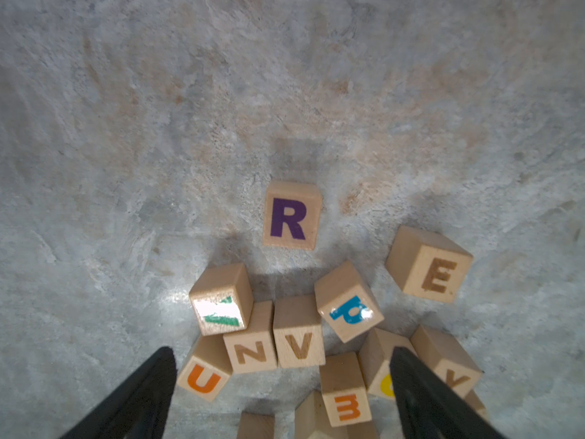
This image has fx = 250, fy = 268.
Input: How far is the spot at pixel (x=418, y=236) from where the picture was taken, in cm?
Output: 14.2 centimetres.
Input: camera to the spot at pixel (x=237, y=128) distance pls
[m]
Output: 0.147 metres.
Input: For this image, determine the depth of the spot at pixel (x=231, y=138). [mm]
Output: 148 millimetres.
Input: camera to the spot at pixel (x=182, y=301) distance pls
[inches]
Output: 7.2 inches.
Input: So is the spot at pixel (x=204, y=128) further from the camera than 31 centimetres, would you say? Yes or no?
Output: No.
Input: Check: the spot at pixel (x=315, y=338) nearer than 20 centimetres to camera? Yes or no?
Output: Yes.
